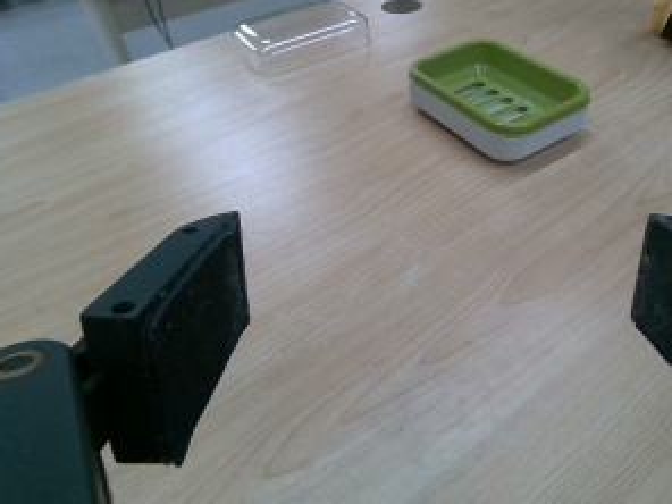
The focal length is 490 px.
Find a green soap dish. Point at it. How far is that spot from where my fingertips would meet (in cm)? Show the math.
Where the fingertips would meet: pixel (434, 240), depth ≈ 11.2 cm
Green soap dish: pixel (502, 101), depth ≈ 40.1 cm
Forward = object depth − fingertip depth = 40.1 − 11.2 = 28.9 cm
Right of the fingertips ≈ 8.1 cm
Down from the fingertips ≈ -10.9 cm
Total distance = √(forward² + right² + down²) = √(28.9² + 8.1² + (-10.9)²) = 31.9 cm
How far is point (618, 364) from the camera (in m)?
0.245
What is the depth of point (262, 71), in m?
0.490
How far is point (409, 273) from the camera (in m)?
0.296
